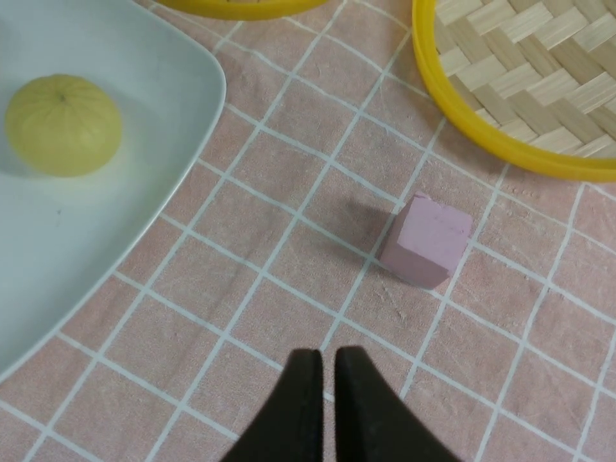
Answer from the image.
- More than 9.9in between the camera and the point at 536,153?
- yes
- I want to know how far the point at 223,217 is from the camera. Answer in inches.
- 12.8in
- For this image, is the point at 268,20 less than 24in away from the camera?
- yes
